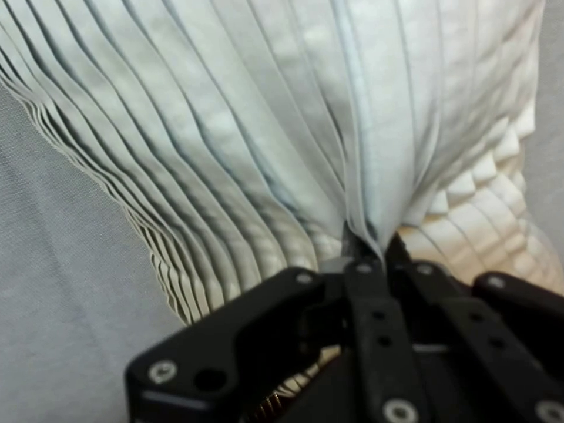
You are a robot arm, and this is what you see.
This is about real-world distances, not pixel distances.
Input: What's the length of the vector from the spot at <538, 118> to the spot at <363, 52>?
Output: approx. 27.5 cm
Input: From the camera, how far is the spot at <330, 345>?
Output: approx. 12.7 cm
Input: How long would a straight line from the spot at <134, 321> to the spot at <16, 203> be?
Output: approx. 15.3 cm
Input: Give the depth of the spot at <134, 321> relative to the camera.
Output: approx. 42.1 cm
